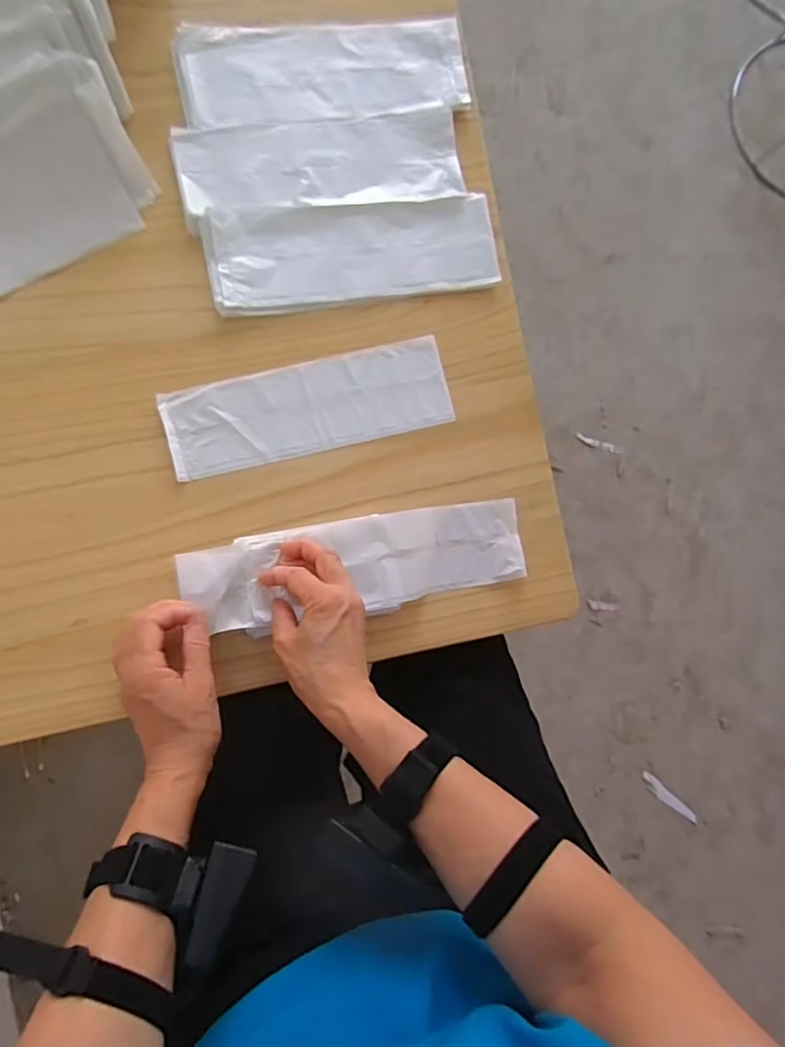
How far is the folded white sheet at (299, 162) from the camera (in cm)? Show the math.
Edges: (176, 180), (454, 141)
Real span ≈ 24.6 cm
Apparent span = √((454 - 176)² + (180 - 141)²) = 281 px
Focal length ≈ 580 px
Depth = focal length × real span / apparent span = 580 × 24.6 / 281 = 50.8 cm
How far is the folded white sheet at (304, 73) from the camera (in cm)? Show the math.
Edges: (177, 78), (466, 71)
Real span ≈ 25.4 cm
Apparent span = √((466 - 177)² + (78 - 71)²) = 289 px
Depth = focal length × real span / apparent span = 580 × 25.4 / 289 = 51.0 cm
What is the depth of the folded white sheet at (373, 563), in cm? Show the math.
Edges: (183, 599), (519, 532)
Real span ≈ 28.7 cm
Apparent span = √((519 - 183)² + (599 - 532)²) = 343 px
Depth = focal length × real span / apparent span = 580 × 28.7 / 343 = 48.5 cm
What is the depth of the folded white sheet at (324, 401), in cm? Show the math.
Edges: (166, 441), (445, 378)
Real span ≈ 24.8 cm
Apparent span = √((445 - 166)² + (441 - 378)²) = 286 px
Depth = focal length × real span / apparent span = 580 × 24.8 / 286 = 50.3 cm
